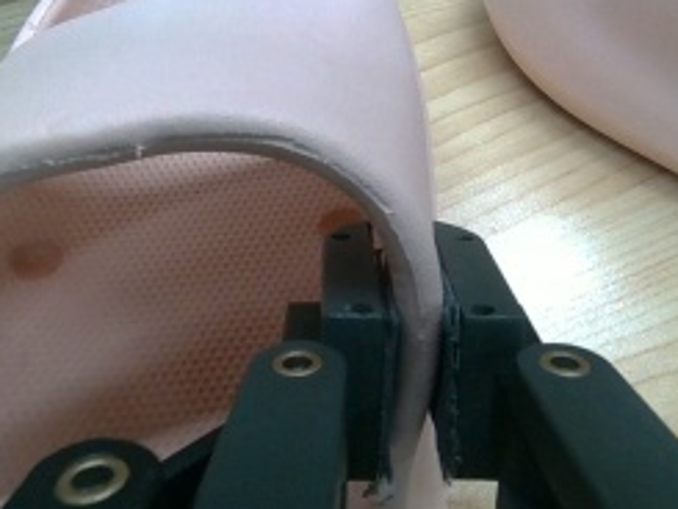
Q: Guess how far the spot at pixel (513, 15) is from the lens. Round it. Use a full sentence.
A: From the viewpoint of this photo, the spot at pixel (513, 15) is 17 centimeters away.
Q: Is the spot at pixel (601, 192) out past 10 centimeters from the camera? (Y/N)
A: Y
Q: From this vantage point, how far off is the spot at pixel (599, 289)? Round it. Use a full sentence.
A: The camera sees the spot at pixel (599, 289) at a depth of 15 centimeters.
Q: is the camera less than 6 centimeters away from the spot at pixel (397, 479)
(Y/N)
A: N
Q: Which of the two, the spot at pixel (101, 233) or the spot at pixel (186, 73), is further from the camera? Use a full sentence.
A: Between the spot at pixel (101, 233) and the spot at pixel (186, 73), the object deeper in the scene is the spot at pixel (101, 233).
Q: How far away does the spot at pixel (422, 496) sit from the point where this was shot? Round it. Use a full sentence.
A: The z-distance from the camera to the spot at pixel (422, 496) is 9 centimeters.
